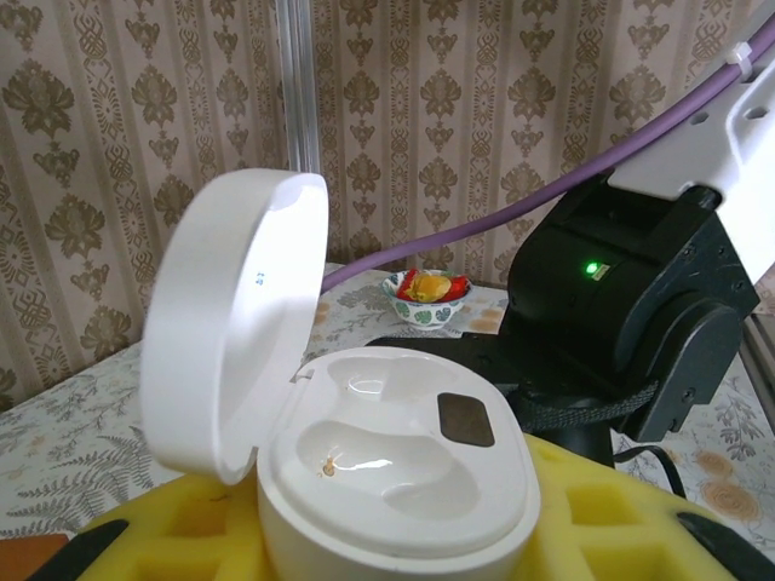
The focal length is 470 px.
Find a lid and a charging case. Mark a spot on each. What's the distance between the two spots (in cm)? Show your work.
Lid: pixel (200, 327), depth ≈ 4.4 cm
Charging case: pixel (396, 475), depth ≈ 6.2 cm
Offset in the image plane ≈ 2.8 cm
Depth offset = 6.2 - 4.4 = 1.8 cm
Distance = sqrt(offset in the image plane^2 + depth offset^2) = sqrt(2.8^2 + 1.8^2) = 3.3 cm
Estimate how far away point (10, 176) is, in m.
0.466
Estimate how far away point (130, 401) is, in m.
0.492
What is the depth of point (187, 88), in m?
0.638
